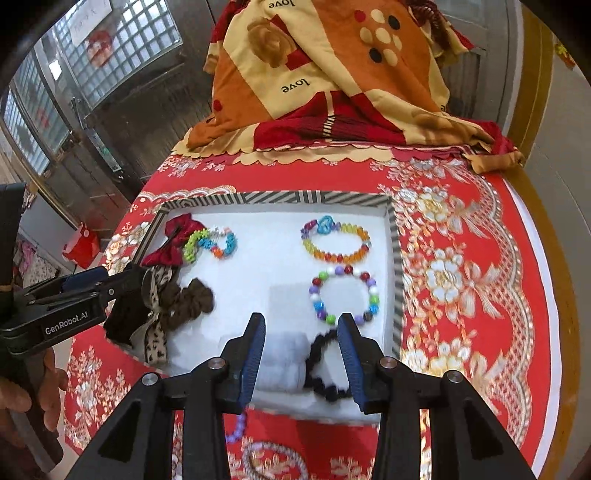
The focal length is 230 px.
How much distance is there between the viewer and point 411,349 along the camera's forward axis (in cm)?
18.5

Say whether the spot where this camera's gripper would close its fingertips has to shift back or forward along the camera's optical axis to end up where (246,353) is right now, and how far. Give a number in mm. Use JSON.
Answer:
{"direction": "back", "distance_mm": 43}

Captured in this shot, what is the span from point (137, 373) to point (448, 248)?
41.8cm

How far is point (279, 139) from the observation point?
0.373m

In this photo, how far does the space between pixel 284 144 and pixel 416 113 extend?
24.7 cm

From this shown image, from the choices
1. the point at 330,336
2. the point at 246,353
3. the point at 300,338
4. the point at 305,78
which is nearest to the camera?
the point at 246,353

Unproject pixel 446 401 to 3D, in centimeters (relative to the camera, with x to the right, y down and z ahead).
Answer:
(5.1, 4.9, 5.5)

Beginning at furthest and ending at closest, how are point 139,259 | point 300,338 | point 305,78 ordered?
point 305,78 → point 139,259 → point 300,338

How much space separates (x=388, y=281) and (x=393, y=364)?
0.510ft

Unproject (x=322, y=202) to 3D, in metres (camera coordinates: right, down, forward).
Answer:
(0.029, -0.071, 0.264)

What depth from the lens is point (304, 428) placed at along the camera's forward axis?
16.6 cm

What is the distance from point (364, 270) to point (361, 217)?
2.87 inches

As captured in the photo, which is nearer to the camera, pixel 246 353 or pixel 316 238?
pixel 246 353

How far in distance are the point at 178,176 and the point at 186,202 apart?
173 millimetres

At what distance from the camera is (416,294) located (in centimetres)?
21.1

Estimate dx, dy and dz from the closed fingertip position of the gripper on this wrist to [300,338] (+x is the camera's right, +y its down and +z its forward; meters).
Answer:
(0.001, 0.023, 0.042)

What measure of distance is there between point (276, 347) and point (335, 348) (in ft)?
0.205

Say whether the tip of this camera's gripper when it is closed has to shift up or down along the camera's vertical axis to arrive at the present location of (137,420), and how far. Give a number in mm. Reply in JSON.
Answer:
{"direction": "down", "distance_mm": 18}

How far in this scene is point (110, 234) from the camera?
1504 millimetres

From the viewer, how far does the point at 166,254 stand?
258 millimetres

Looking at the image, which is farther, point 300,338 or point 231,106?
point 231,106

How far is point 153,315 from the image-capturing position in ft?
0.755

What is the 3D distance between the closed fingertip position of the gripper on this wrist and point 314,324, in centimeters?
8.9

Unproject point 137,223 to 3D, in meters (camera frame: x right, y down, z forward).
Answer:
(-0.314, -0.076, 0.363)

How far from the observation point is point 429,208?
261 millimetres

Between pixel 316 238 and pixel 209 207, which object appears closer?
pixel 316 238

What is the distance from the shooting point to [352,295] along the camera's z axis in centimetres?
22.2
